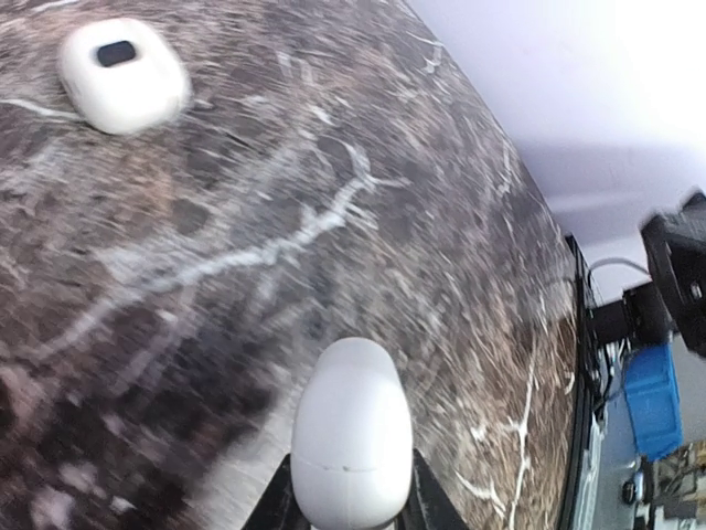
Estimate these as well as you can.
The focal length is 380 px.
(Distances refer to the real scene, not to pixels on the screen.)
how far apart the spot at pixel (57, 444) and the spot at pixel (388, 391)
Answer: 0.094 meters.
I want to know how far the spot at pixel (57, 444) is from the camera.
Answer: 0.078 meters.
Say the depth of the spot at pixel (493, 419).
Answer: 0.228 meters.
